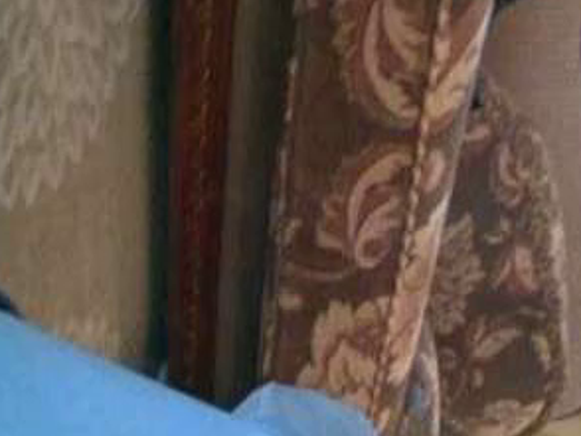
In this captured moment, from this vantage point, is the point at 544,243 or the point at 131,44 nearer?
the point at 131,44

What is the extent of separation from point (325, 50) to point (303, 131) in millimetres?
79

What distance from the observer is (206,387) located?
1.093 meters

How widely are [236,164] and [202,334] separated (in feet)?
0.816

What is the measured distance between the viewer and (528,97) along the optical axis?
163.7 centimetres

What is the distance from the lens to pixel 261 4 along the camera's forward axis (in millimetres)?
821

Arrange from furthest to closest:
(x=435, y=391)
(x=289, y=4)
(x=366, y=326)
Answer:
(x=435, y=391)
(x=366, y=326)
(x=289, y=4)

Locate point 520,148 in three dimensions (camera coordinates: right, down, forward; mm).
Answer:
(510, -114, 1424)

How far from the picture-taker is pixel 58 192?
2.726 ft

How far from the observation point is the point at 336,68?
744mm

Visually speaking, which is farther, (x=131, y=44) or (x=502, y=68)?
(x=502, y=68)

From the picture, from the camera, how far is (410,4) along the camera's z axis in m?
0.706

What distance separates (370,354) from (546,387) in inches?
40.23

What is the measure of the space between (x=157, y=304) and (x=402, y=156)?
0.576m

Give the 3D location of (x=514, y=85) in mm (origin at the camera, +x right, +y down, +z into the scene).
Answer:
(563, -248, 1620)

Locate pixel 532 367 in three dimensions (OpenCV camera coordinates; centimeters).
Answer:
(63.7, 29.7, 166.6)

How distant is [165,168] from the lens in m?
1.097

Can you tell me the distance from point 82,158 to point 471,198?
887 millimetres

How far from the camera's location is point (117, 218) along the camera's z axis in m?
0.985

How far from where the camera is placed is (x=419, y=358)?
4.254 ft

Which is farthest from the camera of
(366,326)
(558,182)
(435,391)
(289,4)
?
(558,182)

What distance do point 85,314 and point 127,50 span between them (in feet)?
0.966
